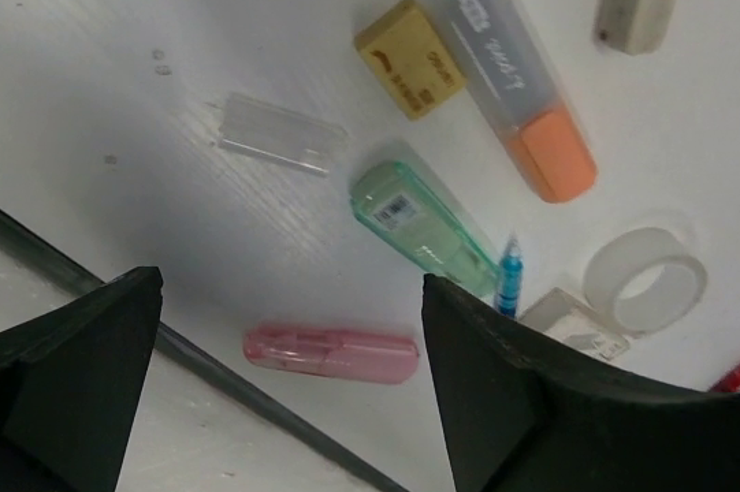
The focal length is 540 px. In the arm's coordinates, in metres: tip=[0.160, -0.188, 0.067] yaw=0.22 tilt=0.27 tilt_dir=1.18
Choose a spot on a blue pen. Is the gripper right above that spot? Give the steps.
Blue pen: pixel (510, 261)
Spot straight below the gripper: (267, 168)
Gap right in the picture ≈ 0.105 m
Gap up in the picture ≈ -0.053 m
Picture right, in the arm's axes = (cos(yaw), sin(yaw)) = (cos(0.22), sin(0.22)) = (0.976, 0.218)
Picture up, in the arm's axes = (-sin(yaw), cos(yaw)) = (-0.218, 0.976)
Move = gap right × picture right + gap up × picture up = 0.105 × (0.976, 0.218) + (-0.053) × (-0.218, 0.976) = (0.114, -0.029) m
Target = tip + move = (0.160, -0.188) + (0.114, -0.029) = (0.274, -0.217) m
Length of the move = √(0.114² + (-0.029)²) = 0.118 m
Lined up (within 0.02 m)? 0.118 ≥ 0.02, so no
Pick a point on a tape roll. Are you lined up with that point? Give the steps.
Tape roll: pixel (644, 257)
Spot straight below the gripper: (267, 168)
Gap right in the picture ≈ 0.163 m
Gap up in the picture ≈ -0.051 m
Picture right, in the arm's axes = (cos(yaw), sin(yaw)) = (cos(0.22), sin(0.22)) = (0.976, 0.218)
Picture up, in the arm's axes = (-sin(yaw), cos(yaw)) = (-0.218, 0.976)
Move = gap right × picture right + gap up × picture up = 0.163 × (0.976, 0.218) + (-0.051) × (-0.218, 0.976) = (0.170, -0.014) m
Target = tip + move = (0.160, -0.188) + (0.170, -0.014) = (0.330, -0.202) m
Length of the move = √(0.170² + (-0.014)²) = 0.171 m
Lined up (within 0.02 m)? 0.171 ≥ 0.02, so no
